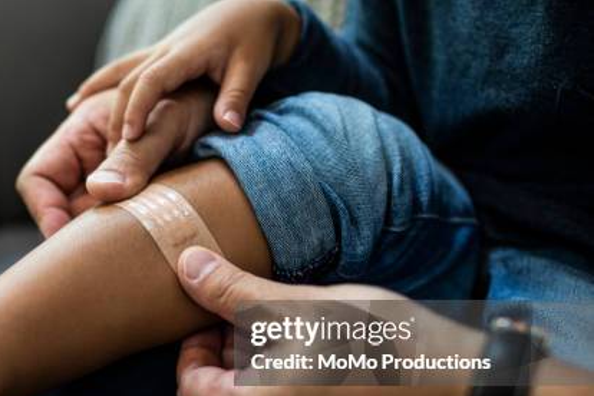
depth reading for the rolled denim cuff: 504 mm
